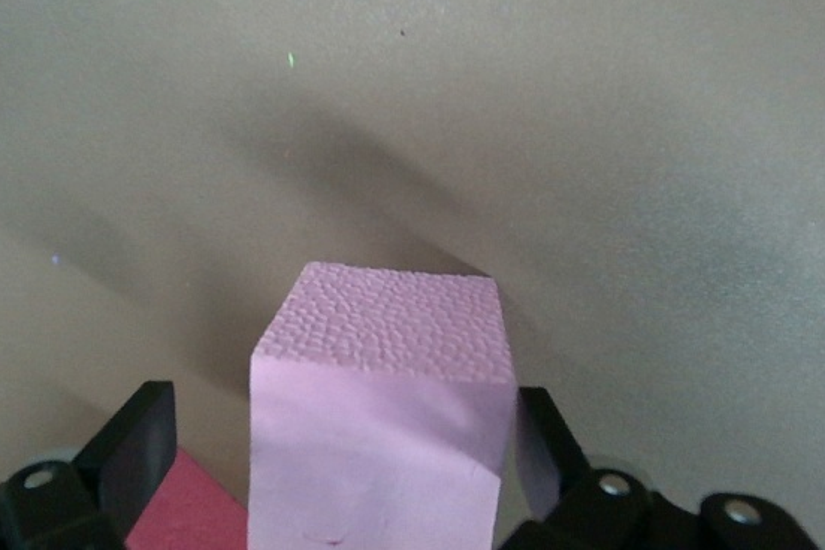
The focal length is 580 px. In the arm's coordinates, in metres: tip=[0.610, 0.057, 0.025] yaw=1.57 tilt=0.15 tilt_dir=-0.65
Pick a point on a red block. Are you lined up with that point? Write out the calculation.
Red block: at (183, 513)
Going straight down, the gripper lands at: (346, 416)
Error right in the image ≈ -0.060 m
Error up in the image ≈ -0.048 m
Image right, in the arm's axes = (cos(yaw), sin(yaw)) = (cos(1.57), sin(1.57)) = (0.001, 1.000)
Image up, in the arm's axes = (-sin(yaw), cos(yaw)) = (-1.000, 0.001)
Move = error right × image right + error up × image up = -0.060 × (0.001, 1.000) + (-0.048) × (-1.000, 0.001) = (0.048, -0.060) m
Goal = tip + move = (0.610, 0.057) + (0.048, -0.060) = (0.658, -0.003) m
Distance to move = √(0.048² + (-0.060)²) = 0.077 m
Lined up (within 0.02 m)? 0.077 ≥ 0.02, so no
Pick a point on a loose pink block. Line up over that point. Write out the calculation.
Loose pink block: at (386, 416)
Going straight down, the gripper lands at: (346, 416)
Error right in the image ≈ 0.014 m
Error up in the image ≈ 0.019 m
Image right, in the arm's axes = (cos(yaw), sin(yaw)) = (cos(1.57), sin(1.57)) = (0.001, 1.000)
Image up, in the arm's axes = (-sin(yaw), cos(yaw)) = (-1.000, 0.001)
Move = error right × image right + error up × image up = 0.014 × (0.001, 1.000) + 0.019 × (-1.000, 0.001) = (-0.019, 0.014) m
Goal = tip + move = (0.610, 0.057) + (-0.019, 0.014) = (0.591, 0.071) m
Distance to move = √((-0.019)² + 0.014²) = 0.024 m
Lined up before the move (within 0.02 m)? 0.024 ≥ 0.02, so no
